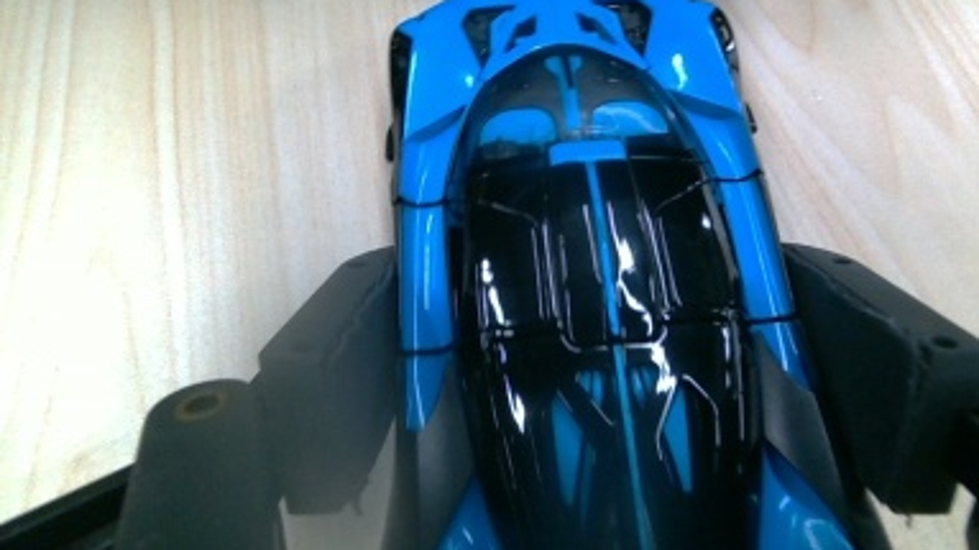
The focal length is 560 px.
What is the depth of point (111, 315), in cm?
10.9
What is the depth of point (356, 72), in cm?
13.4
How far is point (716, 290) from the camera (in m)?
0.07
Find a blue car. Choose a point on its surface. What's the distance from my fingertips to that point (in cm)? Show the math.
Where the fingertips would meet: pixel (584, 280), depth ≈ 11.2 cm
Blue car: pixel (599, 328), depth ≈ 6.7 cm
Forward = object depth - fingertip depth = 6.7 - 11.2 = -4.5 cm
Right of the fingertips ≈ -0.2 cm
Down from the fingertips ≈ 0.3 cm
Straight-line distance = √(forward² + right² + down²) = √((-4.5)² + (-0.2)² + 0.3²) = 4.5 cm
